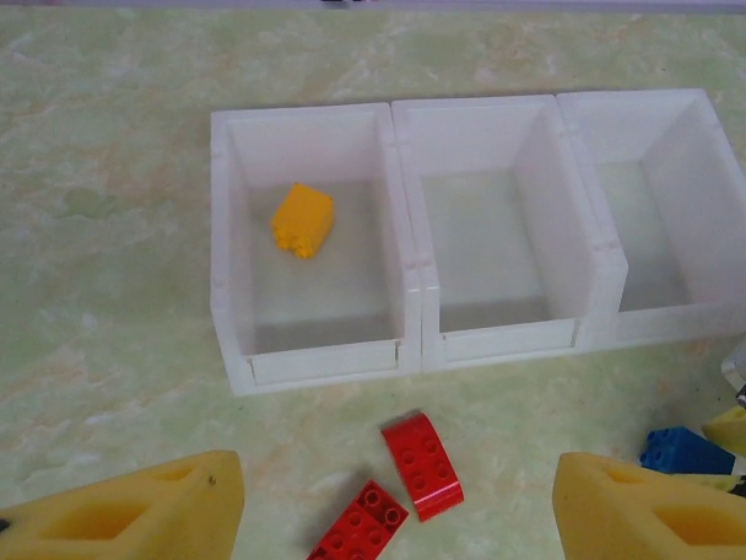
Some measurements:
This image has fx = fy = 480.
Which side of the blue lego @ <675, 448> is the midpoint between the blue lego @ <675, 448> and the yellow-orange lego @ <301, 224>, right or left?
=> Left
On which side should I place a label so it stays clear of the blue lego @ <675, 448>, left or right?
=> Left
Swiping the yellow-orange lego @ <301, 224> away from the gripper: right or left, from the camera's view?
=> Left
